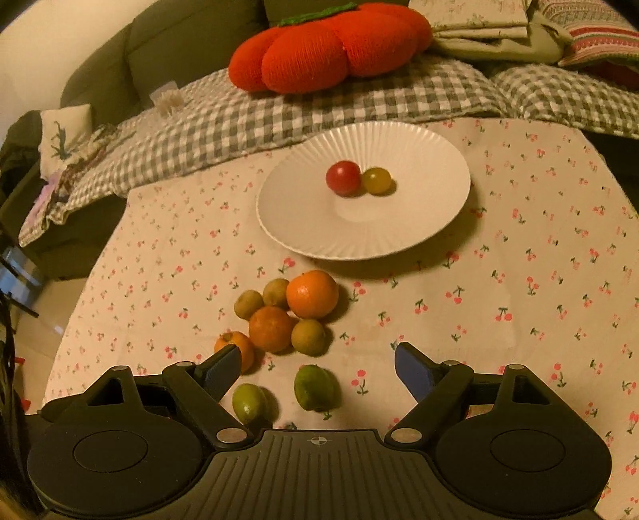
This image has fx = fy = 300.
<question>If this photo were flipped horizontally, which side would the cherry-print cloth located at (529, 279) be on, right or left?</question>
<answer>left</answer>
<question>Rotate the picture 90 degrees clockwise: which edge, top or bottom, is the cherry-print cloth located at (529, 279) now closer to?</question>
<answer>bottom</answer>
